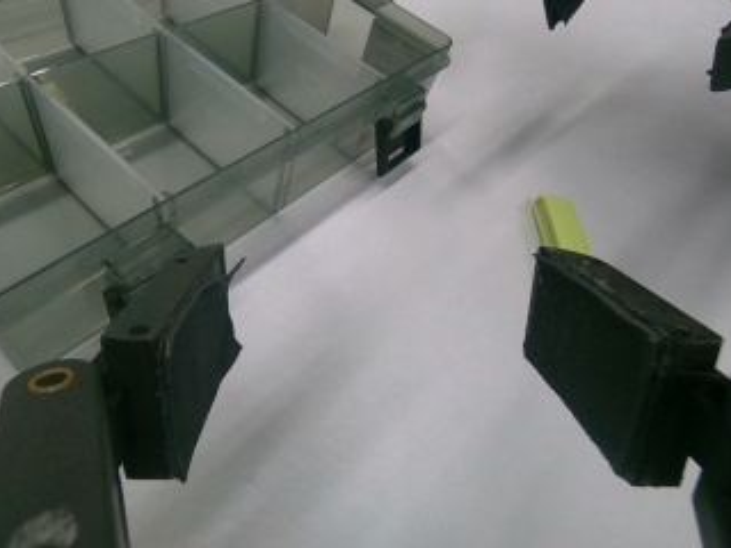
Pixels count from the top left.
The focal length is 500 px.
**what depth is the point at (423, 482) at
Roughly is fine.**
144 mm

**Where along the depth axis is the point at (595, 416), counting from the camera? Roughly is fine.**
77 mm

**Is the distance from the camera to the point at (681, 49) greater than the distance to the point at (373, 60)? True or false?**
True

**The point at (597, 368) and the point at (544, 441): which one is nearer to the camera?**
The point at (597, 368)

